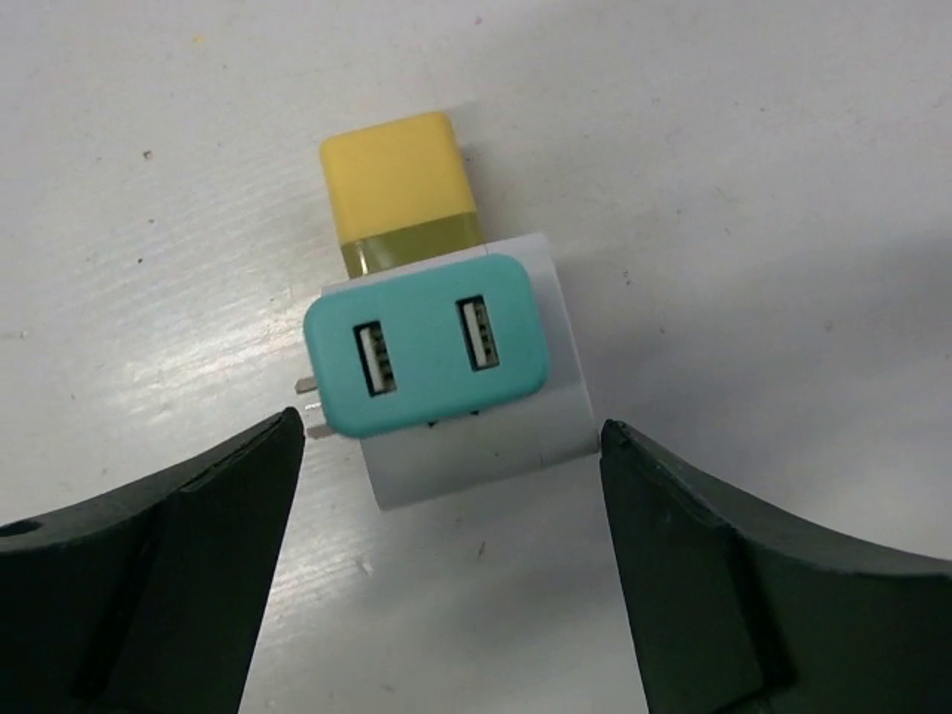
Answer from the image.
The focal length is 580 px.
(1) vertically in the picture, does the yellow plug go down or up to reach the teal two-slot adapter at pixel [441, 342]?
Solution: Down.
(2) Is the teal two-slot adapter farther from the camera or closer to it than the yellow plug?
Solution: Closer.
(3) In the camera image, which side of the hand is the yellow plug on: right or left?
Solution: Left.
